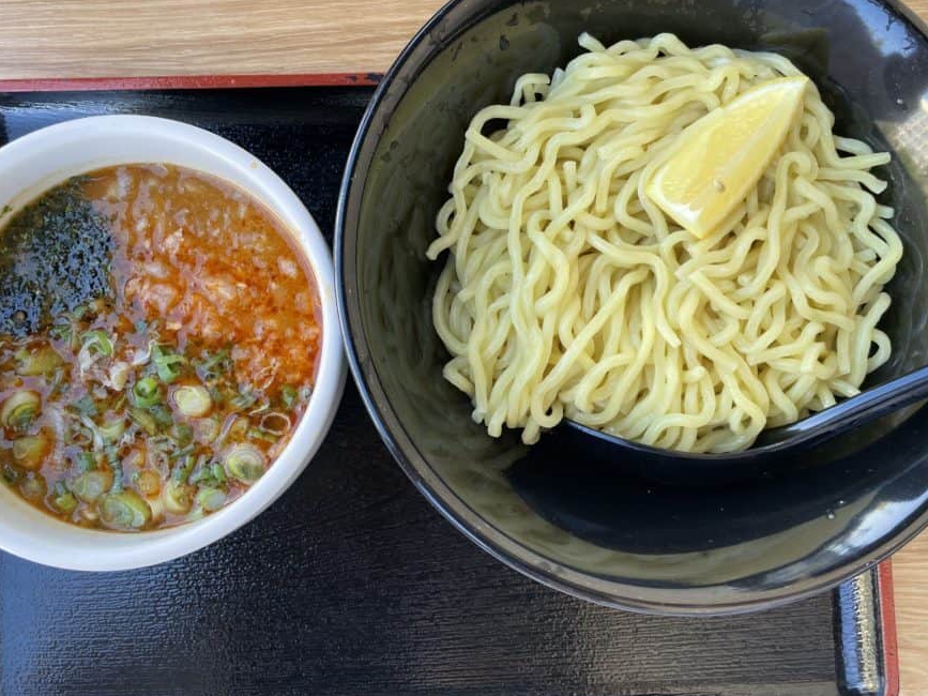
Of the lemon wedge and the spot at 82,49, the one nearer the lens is the lemon wedge.
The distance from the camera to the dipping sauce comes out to 0.416 m.
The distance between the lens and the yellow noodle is 0.417 m.
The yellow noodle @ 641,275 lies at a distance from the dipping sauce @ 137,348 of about 0.178 m.
